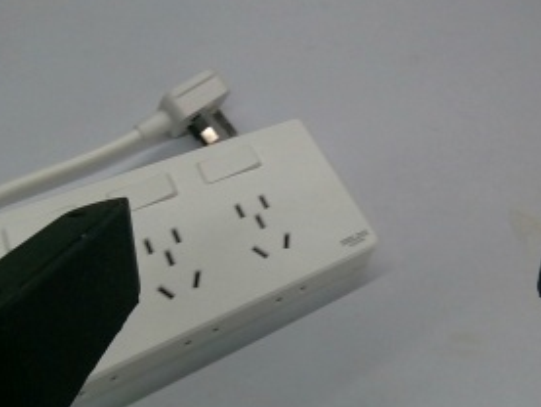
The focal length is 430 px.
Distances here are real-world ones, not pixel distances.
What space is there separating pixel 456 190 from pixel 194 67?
182 mm

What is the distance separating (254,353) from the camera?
0.193 m

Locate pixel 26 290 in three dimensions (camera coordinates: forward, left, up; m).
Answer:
(0.066, 0.036, -0.013)

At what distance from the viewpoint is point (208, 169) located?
0.695 feet

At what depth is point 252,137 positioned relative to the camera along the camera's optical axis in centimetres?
22.4

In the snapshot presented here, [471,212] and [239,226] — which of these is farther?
[471,212]

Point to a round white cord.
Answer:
[34,182]

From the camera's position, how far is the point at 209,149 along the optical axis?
0.719 feet

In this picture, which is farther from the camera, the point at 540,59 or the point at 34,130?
the point at 540,59

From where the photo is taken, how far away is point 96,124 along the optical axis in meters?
0.253

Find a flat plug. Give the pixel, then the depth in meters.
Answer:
(194, 104), 0.224 meters

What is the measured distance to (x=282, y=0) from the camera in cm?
32.0

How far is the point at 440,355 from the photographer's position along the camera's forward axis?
196mm

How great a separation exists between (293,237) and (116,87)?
15.2 centimetres

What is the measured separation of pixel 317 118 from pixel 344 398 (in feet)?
0.529

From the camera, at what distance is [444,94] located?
0.284 metres

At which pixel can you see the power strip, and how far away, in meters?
[219,243], 0.193 meters

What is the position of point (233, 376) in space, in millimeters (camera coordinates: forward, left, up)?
(187, 16, -76)

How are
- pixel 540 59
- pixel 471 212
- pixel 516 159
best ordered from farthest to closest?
pixel 540 59 → pixel 516 159 → pixel 471 212
